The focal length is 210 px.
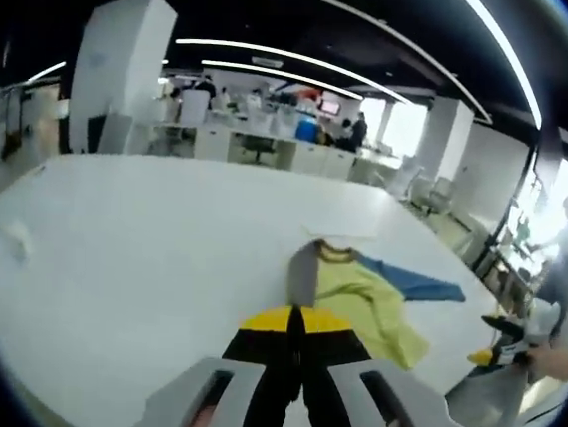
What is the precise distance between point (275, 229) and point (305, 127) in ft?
7.071

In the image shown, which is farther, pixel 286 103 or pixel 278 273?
pixel 286 103

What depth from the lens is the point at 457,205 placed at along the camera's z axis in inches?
153.72

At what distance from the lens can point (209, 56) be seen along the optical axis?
4.854m

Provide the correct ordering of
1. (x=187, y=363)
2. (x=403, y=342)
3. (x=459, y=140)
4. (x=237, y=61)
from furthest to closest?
(x=237, y=61) → (x=459, y=140) → (x=403, y=342) → (x=187, y=363)

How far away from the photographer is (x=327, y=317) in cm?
9.8

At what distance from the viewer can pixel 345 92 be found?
645.9 cm

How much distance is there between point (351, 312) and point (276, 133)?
2.354m

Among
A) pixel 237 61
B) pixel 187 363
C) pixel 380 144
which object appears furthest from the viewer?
pixel 237 61

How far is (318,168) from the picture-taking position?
8.452 ft

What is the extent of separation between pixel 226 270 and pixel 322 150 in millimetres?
2299

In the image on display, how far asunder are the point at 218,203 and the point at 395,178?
2.444 m

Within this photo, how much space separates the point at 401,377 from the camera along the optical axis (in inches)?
1.83

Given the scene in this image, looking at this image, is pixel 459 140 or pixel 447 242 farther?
pixel 459 140

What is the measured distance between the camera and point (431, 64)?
7.880 ft

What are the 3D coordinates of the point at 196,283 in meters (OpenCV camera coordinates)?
(-0.180, 0.141, 0.390)

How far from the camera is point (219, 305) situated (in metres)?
0.359

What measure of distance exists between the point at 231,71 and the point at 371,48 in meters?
4.568

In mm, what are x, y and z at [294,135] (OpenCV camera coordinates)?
(130, -968, 2511)

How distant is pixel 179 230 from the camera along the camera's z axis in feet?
1.714

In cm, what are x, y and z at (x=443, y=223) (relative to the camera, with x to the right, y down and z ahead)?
(332.0, 19.4, 349.9)

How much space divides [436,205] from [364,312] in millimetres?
3574

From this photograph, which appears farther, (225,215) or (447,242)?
(447,242)
